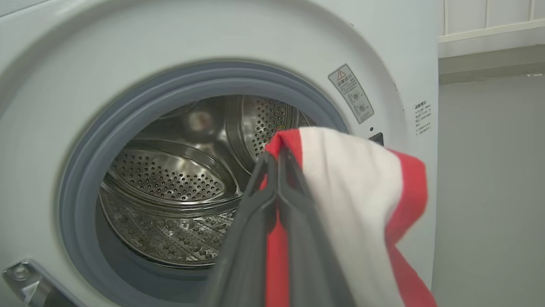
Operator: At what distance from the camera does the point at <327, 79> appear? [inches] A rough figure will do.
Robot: Roughly 11 inches.
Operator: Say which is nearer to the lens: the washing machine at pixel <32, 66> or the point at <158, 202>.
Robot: The washing machine at pixel <32, 66> is nearer the lens.
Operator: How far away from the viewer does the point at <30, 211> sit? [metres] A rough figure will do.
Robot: Roughly 0.24 metres.
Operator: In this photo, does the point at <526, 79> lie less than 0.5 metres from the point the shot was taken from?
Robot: No
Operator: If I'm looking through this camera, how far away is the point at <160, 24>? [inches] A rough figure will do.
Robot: 8 inches from the camera.
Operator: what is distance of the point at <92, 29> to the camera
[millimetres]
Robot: 191 millimetres, roughly.
